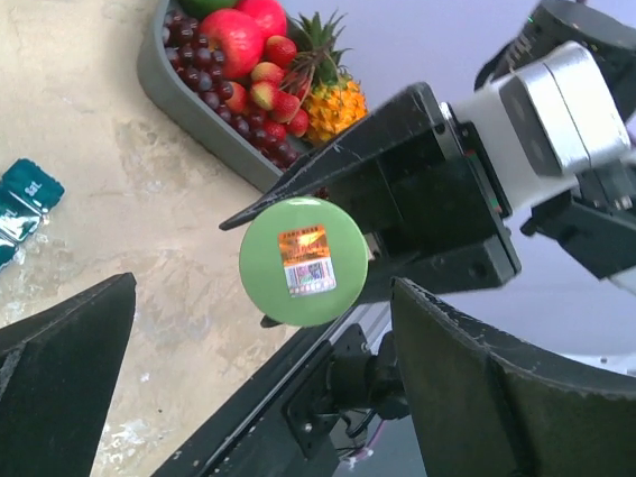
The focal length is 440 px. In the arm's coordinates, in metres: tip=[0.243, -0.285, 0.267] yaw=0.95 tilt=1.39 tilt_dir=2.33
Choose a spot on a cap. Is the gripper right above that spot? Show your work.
Cap: pixel (304, 262)
Going straight down, the gripper lands at: (2, 358)
Offset right in the image ≈ 0.019 m
Offset up in the image ≈ 0.013 m
Image right, in the arm's axes = (cos(yaw), sin(yaw)) = (cos(0.95), sin(0.95)) = (0.582, 0.813)
Image up, in the arm's axes = (-sin(yaw), cos(yaw)) = (-0.813, 0.582)
Move = offset right * image right + offset up * image up = 0.019 * (0.582, 0.813) + 0.013 * (-0.813, 0.582) = (0.000, 0.023) m
Goal = tip + move = (0.243, -0.285) + (0.000, 0.023) = (0.243, -0.262) m
Distance to move = sqrt(0.000^2 + 0.023^2) = 0.023 m
Lined up (within 0.02 m)? 0.023 >= 0.02, so no
